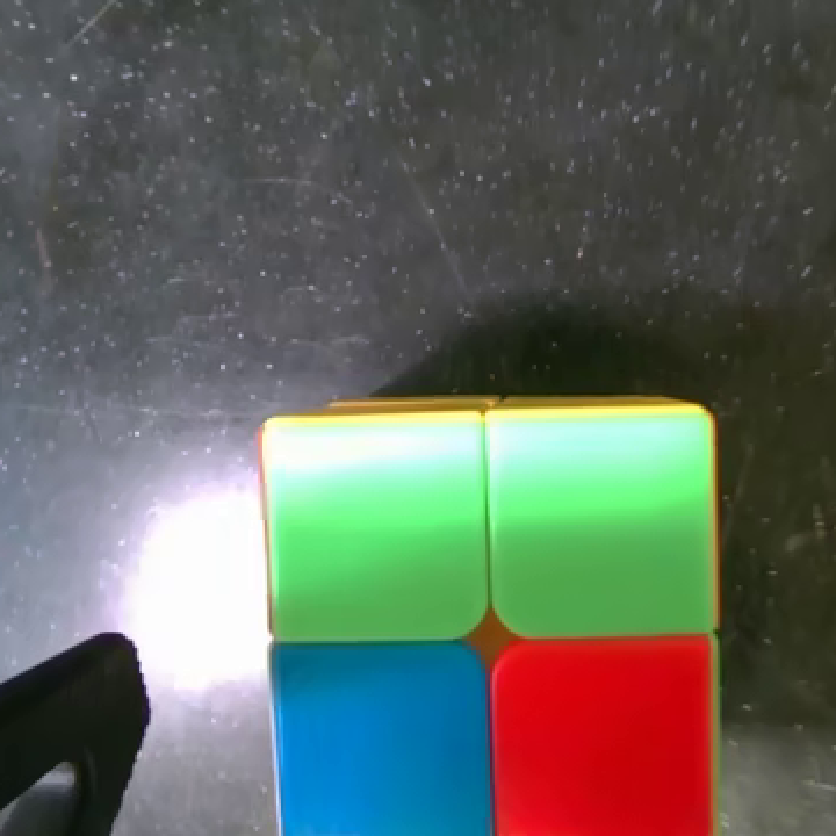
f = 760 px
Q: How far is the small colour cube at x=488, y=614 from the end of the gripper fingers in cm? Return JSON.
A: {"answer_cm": 1.0}
